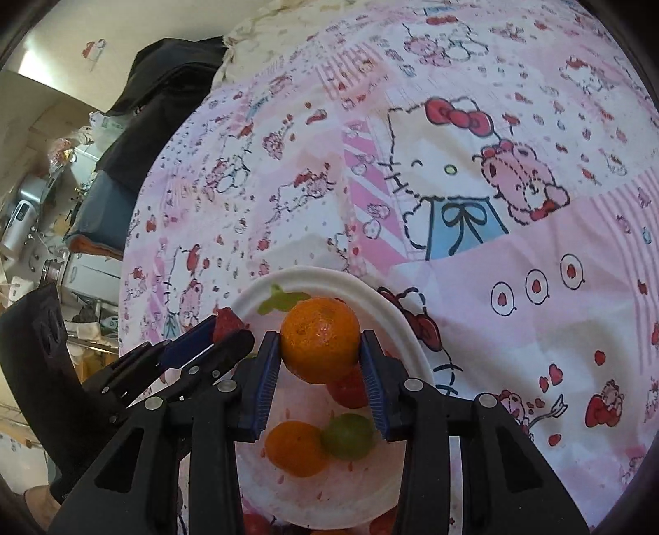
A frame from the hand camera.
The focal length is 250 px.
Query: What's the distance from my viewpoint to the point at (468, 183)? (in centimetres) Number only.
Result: 12.9
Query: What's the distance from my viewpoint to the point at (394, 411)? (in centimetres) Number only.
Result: 6.7
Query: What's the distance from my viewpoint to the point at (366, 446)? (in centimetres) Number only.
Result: 12.5
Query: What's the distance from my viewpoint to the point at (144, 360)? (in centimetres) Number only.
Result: 14.0
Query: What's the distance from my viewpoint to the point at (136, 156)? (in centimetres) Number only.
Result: 47.2
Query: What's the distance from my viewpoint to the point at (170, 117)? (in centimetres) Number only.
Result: 60.6
